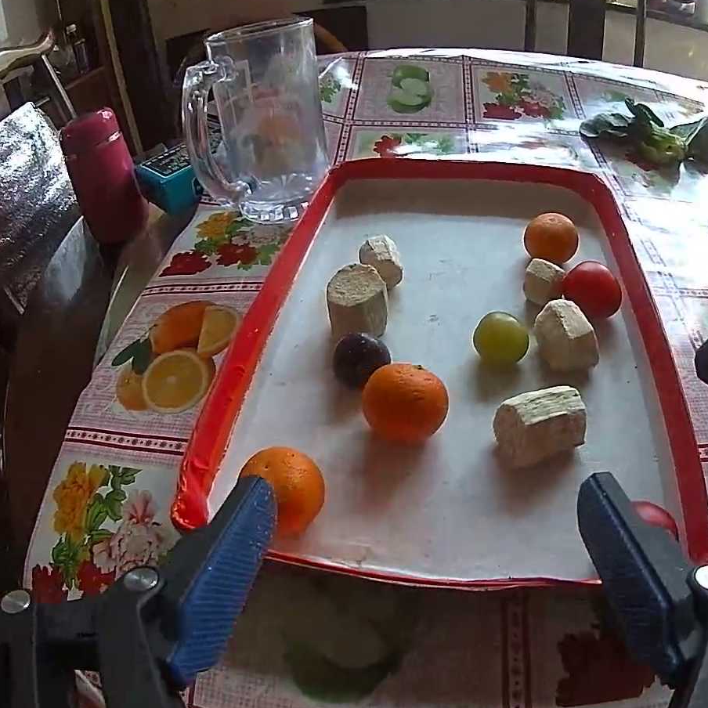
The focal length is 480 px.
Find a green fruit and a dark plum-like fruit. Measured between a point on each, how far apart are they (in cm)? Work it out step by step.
Green fruit: pixel (500, 337), depth ≈ 23.0 cm
Dark plum-like fruit: pixel (361, 358), depth ≈ 22.1 cm
Offset across the image ≈ 6.7 cm
Depth offset = 23.0 − 22.1 = 0.9 cm
Distance = √(offset across the image² + depth offset²) = √(6.7² + 0.9²) = 6.8 cm
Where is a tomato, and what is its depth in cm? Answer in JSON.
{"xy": [593, 290], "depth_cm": 25.1}
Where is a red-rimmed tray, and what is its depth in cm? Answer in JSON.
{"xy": [230, 360], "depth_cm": 21.1}
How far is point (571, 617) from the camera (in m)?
0.157
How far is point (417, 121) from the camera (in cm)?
45.0
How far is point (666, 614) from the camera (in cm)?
6.4
